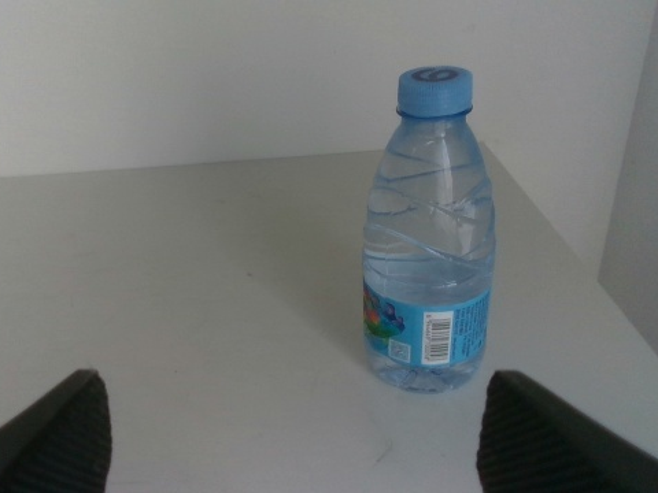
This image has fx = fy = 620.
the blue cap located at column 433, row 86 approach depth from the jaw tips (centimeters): 17.1
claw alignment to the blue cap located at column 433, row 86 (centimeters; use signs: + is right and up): +6.5, +4.3
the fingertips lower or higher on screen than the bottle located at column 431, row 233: lower
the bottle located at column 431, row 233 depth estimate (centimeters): 29.5
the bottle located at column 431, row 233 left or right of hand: right
